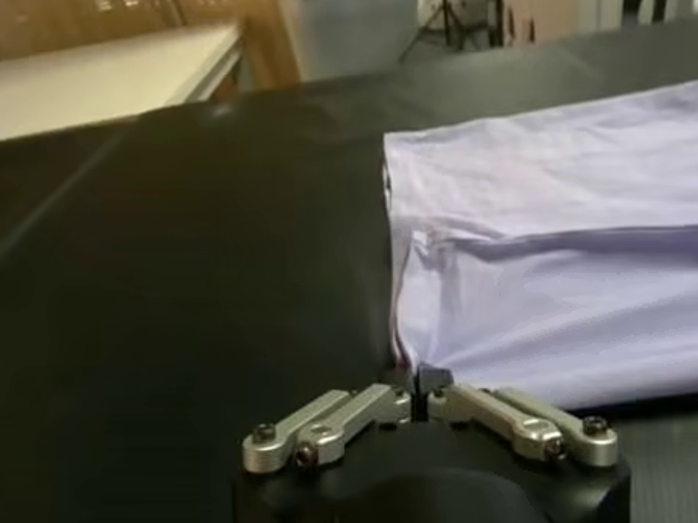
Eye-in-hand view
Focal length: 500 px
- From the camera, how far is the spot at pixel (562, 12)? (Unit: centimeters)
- Around 123.6 cm
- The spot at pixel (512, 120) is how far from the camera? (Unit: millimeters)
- Around 395 mm
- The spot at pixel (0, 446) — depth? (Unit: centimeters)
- Around 26.0 cm
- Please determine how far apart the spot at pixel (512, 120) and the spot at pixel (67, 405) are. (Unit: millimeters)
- Around 359 mm
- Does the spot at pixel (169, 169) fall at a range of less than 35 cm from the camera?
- No
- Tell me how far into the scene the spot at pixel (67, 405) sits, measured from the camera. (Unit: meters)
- Around 0.271 m
